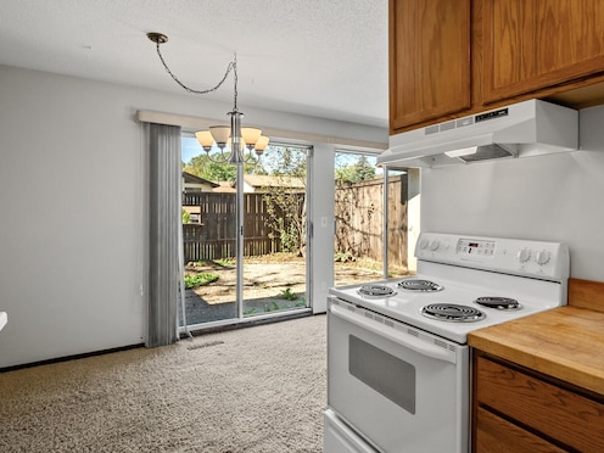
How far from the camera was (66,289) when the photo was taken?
345 cm

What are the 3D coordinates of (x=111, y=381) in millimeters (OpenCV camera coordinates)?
(-1422, 1171, 2979)

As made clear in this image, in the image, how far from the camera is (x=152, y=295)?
3.71 m

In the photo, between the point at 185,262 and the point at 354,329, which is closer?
the point at 354,329

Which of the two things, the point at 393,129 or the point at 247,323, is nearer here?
the point at 393,129

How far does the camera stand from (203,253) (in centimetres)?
422

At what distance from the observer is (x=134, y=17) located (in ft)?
7.64

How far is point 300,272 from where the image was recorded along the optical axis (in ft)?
16.0

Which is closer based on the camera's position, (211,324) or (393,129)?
(393,129)

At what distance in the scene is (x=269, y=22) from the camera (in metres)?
2.33

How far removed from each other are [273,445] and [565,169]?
201 centimetres

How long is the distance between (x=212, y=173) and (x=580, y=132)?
3.51 m

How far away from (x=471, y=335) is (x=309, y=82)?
9.27 ft

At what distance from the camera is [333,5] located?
83.0 inches

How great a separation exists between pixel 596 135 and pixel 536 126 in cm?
35

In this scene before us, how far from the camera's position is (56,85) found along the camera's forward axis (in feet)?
11.0

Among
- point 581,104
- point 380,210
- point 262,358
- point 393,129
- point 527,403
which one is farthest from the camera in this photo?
point 380,210

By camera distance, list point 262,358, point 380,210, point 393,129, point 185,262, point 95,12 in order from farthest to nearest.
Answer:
point 380,210 → point 185,262 → point 262,358 → point 95,12 → point 393,129

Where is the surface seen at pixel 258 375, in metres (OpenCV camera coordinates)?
(-0.32, 1.16, 2.97)

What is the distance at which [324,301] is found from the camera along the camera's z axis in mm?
4663

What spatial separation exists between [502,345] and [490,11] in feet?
4.19

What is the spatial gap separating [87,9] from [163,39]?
452 mm

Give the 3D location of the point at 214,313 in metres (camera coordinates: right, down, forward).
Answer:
(-0.95, 0.97, 4.29)
